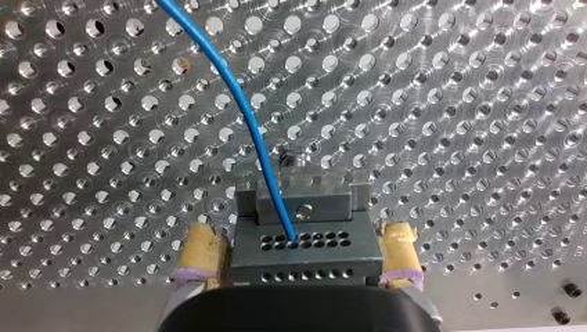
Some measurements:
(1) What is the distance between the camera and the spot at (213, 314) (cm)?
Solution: 8.2 cm
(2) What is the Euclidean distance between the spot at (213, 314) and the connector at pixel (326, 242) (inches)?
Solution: 1.8 in
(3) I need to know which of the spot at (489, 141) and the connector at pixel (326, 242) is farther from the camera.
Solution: the spot at (489, 141)
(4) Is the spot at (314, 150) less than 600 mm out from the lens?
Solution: yes
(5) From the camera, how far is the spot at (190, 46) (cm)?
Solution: 22.7 cm
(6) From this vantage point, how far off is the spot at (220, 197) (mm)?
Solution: 271 mm
